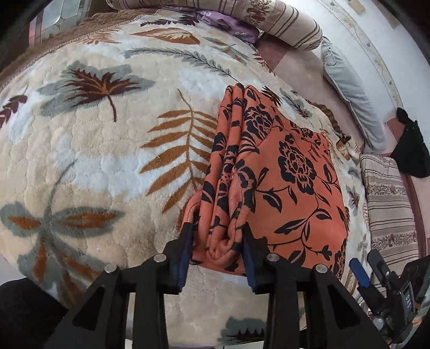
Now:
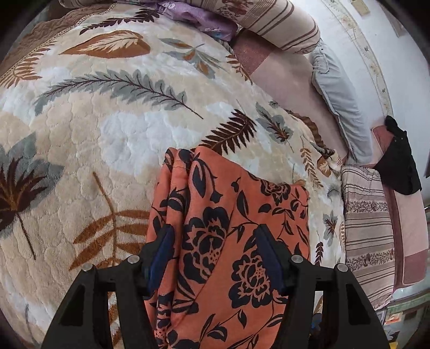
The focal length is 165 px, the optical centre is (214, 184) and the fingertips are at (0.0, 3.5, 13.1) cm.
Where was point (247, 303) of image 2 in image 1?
[294, 183]
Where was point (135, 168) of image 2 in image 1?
[205, 95]
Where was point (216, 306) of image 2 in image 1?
[270, 166]
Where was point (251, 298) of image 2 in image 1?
[296, 179]
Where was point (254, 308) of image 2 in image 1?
[301, 192]
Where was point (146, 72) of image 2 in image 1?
[202, 53]
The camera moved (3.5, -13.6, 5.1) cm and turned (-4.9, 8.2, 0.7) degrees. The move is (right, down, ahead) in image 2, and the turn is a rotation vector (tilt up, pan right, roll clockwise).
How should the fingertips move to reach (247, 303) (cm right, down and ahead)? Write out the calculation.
Same point in image 1: (294, 183)
Lens distortion: too large to triangulate
Depth by eye: about 12.7 cm
Right of the camera: about 3.2 cm
Down from the camera: about 11.5 cm
From the fingertips = (right, down, depth) - fingertips = (3.2, 11.5, 12.7) - (0.0, 3.5, 13.1) = (3.2, 8.0, -0.4) cm
Would closing now pinch that exact spot? no
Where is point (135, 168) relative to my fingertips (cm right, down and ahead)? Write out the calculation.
Same point in image 1: (205, 95)
Lens distortion: too large to triangulate
Depth by eye: about 15.7 cm
Right of the camera: about -8.2 cm
Down from the camera: about -1.7 cm
From the fingertips = (right, down, depth) - fingertips = (-8.2, -1.7, 15.7) - (0.0, 3.5, 13.1) = (-8.2, -5.2, 2.6) cm
Would closing now pinch that exact spot? no
